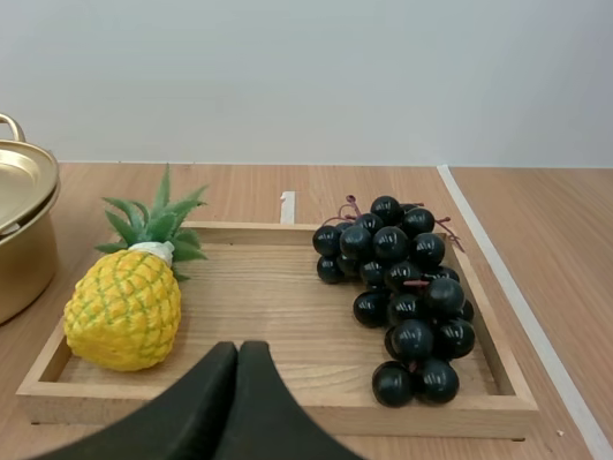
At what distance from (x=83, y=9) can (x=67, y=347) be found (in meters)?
0.318

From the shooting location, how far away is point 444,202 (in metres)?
0.433

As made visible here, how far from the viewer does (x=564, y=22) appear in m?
0.416

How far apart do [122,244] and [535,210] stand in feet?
1.188

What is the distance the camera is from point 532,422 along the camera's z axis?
0.743ft

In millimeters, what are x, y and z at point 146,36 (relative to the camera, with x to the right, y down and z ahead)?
(-151, -183, 418)

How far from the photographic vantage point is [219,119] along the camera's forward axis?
1.521ft

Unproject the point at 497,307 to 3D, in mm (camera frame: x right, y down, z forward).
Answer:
(134, 54, 316)

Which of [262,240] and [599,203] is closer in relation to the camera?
[262,240]

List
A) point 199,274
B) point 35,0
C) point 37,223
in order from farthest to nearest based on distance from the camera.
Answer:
point 35,0 > point 199,274 > point 37,223

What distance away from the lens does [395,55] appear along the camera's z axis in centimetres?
43.1

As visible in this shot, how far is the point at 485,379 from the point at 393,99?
295 millimetres

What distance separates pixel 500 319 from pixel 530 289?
0.150 feet

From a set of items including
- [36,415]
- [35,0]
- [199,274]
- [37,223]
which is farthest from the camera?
[35,0]

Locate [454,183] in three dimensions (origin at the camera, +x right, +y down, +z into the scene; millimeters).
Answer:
(151, -47, 464)

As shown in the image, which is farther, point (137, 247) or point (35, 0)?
point (35, 0)

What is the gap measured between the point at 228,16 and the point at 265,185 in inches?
6.27

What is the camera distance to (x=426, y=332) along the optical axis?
225mm

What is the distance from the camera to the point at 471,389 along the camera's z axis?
24.9 cm

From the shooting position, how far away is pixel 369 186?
0.456m

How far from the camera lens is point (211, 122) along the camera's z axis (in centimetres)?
46.6

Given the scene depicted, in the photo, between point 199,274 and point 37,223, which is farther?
point 199,274

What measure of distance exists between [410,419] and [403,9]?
1.146 ft
